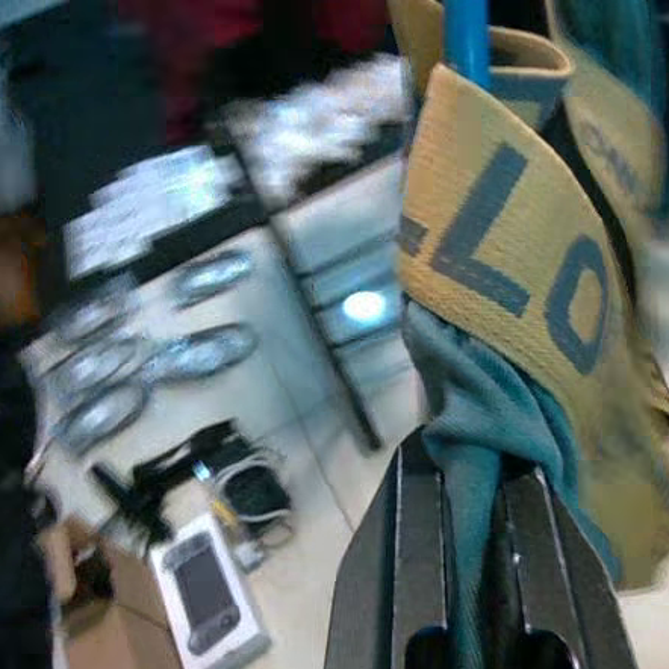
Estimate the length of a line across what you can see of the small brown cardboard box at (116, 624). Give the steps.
True size ≈ 13.4 cm
Edge pixels: (67, 637), (163, 613)
Apparent size = √((163 - 67)² + (637 - 613)²) = 99 px
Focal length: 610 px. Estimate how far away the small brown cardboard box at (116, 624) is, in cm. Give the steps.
Distance = focal length · true size / apparent size = 610 · 13.4 / 99 = 82.6 cm
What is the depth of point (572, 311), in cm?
9.7
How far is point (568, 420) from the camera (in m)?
0.10
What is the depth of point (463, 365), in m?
0.08
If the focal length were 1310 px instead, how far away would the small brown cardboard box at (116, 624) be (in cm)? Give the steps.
Distance = focal length · true size / apparent size = 1310 · 13.4 / 99 = 177.3 cm
